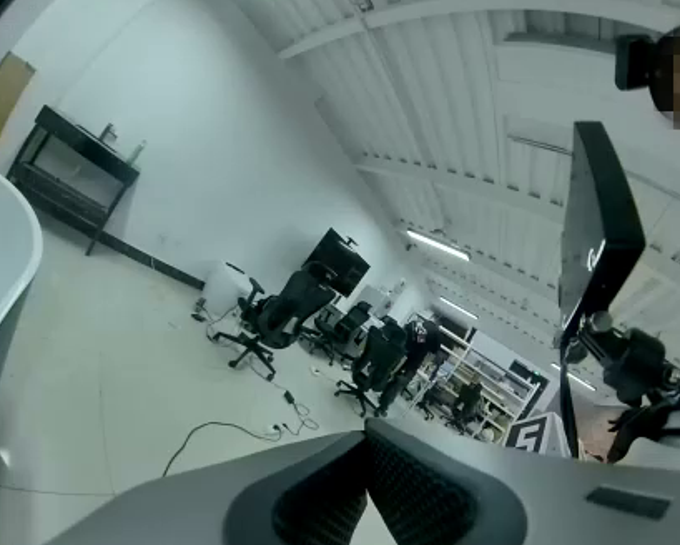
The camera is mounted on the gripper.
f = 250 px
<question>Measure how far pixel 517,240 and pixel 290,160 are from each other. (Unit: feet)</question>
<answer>9.8 feet.</answer>
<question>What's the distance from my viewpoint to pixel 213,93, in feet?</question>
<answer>7.1 feet.</answer>
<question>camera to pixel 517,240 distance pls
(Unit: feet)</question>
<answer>8.9 feet.</answer>
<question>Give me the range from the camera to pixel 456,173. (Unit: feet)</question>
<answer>8.4 feet.</answer>
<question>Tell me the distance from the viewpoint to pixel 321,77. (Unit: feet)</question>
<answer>8.4 feet.</answer>
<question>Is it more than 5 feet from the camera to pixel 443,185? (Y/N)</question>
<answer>Y.</answer>
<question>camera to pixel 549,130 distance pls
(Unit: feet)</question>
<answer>3.8 feet.</answer>
